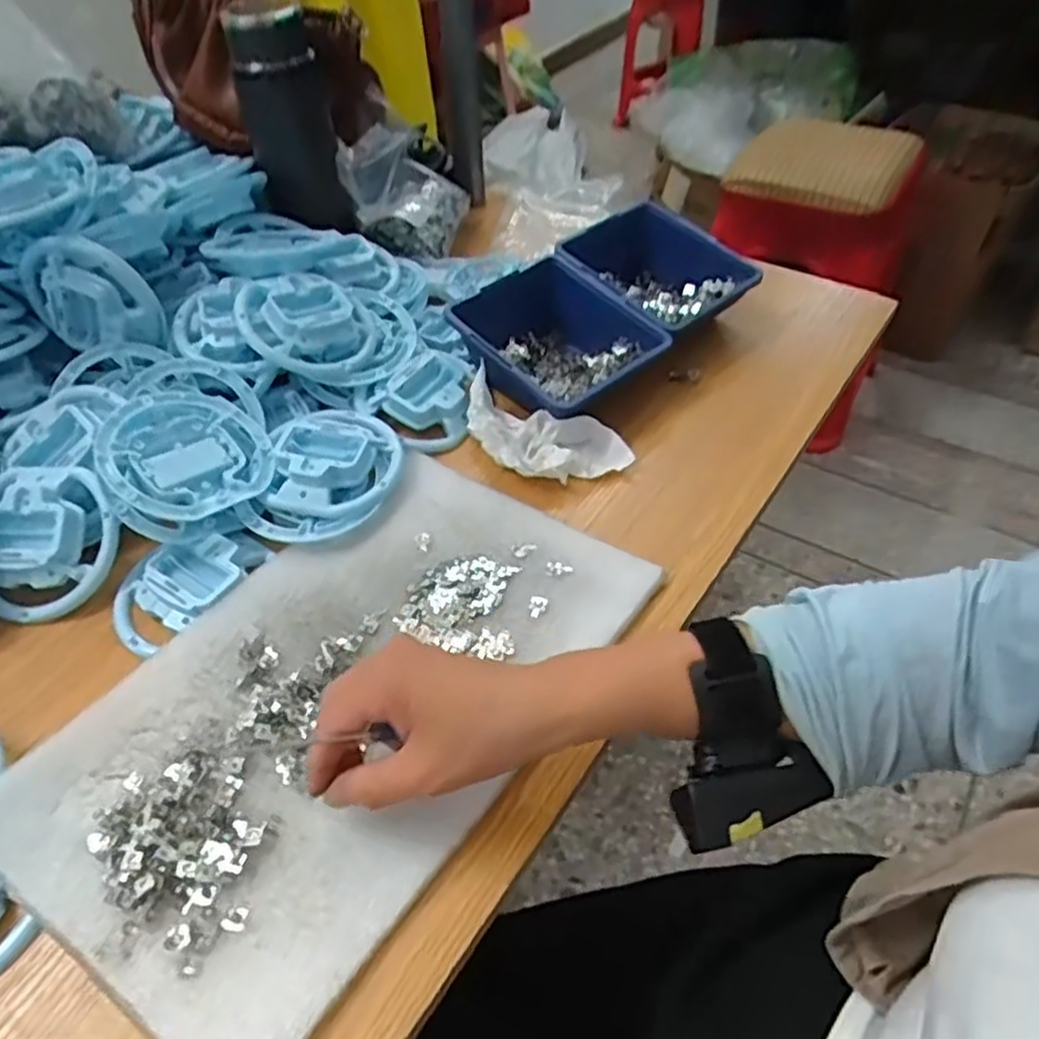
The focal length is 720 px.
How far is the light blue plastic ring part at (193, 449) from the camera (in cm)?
47.8
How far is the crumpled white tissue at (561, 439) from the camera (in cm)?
53.0
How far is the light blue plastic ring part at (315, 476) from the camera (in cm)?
49.9
